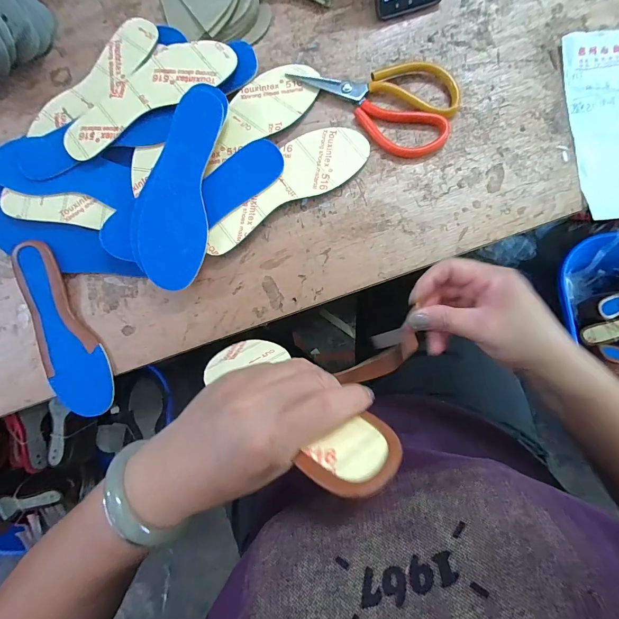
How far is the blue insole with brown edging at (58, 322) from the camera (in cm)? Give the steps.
Endpoints: (35, 241), (94, 417)
Physical size ≈ 21.5 cm
Size in pixels = √((94 - 35)² + (417 - 241)²) = 186 px
Focal length ≈ 340 px
Depth = focal length · physical size / size in pixels = 340 · 21.5 / 186 = 39.3 cm
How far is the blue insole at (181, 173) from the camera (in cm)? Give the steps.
Endpoints: (196, 85), (165, 290)
Physical size ≈ 22.5 cm
Size in pixels = √((196 - 165)² + (290 - 85)²) = 207 px
Depth = focal length · physical size / size in pixels = 340 · 22.5 / 207 = 37.0 cm
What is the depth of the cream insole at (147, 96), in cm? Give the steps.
Endpoints: (63, 145), (231, 48)
Physical size ≈ 22.3 cm
Size in pixels = √((231 - 63)² + (145 - 48)²) = 194 px
Depth = focal length · physical size / size in pixels = 340 · 22.3 / 194 = 39.1 cm
